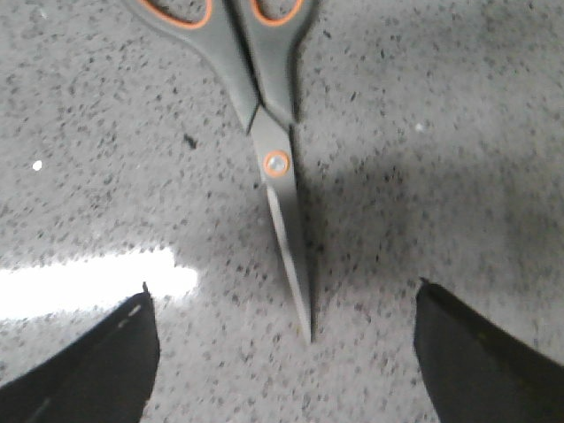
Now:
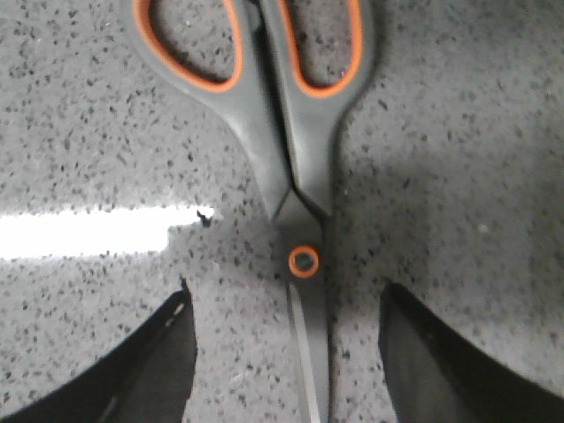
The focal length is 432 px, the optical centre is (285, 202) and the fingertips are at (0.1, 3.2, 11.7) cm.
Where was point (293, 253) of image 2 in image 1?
[266, 158]
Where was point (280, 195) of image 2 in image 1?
[251, 109]
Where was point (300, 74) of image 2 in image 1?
[258, 11]
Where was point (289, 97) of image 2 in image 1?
[251, 29]
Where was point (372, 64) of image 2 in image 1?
[313, 0]
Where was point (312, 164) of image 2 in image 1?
[275, 79]
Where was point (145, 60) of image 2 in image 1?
[134, 10]
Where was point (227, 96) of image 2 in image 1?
[201, 31]
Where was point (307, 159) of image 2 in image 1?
[270, 76]
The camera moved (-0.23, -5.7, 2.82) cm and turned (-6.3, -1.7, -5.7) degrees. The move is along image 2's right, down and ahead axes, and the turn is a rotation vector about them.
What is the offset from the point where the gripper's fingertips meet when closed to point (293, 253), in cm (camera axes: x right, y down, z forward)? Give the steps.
In image 1: (266, 158)
Lens distortion: small
With the camera's turn undone = (266, 158) rotated by (6.3, 1.7, 5.7) degrees = (286, 108)
Parallax in y = 108 - 253 = -145 px
Pixels from centre = 108 - 202 = -94 px
Depth = (focal length * move down - pixels from centre * move ahead) / parallax = (432 * (-5.7) - (-94) * 2.82) / (-145) = (-2462.4 - (-265.08)) / (-145) = -2197.32 / (-145) = 15.2 cm
Right of the camera = (x - centre x) * depth / focal length = (293 - 285) * 15.2 / 432 = 0.3 cm
Down from the camera = (y - centre y) * depth / focal length = (253 - 202) * 15.2 / 432 = 1.8 cm
From the fingertips = (right, down, depth) - fingertips = (0.3, 1.8, 15.2) - (0.1, 3.2, 11.7) = (0.2, -1.4, 3.5) cm
Between the fingers? no
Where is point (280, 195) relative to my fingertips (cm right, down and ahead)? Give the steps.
In image 1: (251, 109)
Lens distortion: small
With the camera's turn undone = (251, 109) rotated by (6.3, 1.7, 5.7) degrees = (275, 56)
Parallax in y = 56 - 195 = -139 px
Pixels from centre = 56 - 202 = -146 px
Depth = (focal length * move down - pixels from centre * move ahead) / parallax = (432 * (-5.7) - (-146) * 2.82) / (-139) = (-2462.4 - (-411.72)) / (-139) = -2050.68 / (-139) = 14.8 cm
Right of the camera = (x - centre x) * depth / focal length = (280 - 285) * 14.8 / 432 = -0.2 cm
Down from the camera = (y - centre y) * depth / focal length = (195 - 202) * 14.8 / 432 = -0.2 cm
From the fingertips = (right, down, depth) - fingertips = (-0.2, -0.2, 14.8) - (0.1, 3.2, 11.7) = (-0.3, -3.4, 3.1) cm
Between the fingers? no
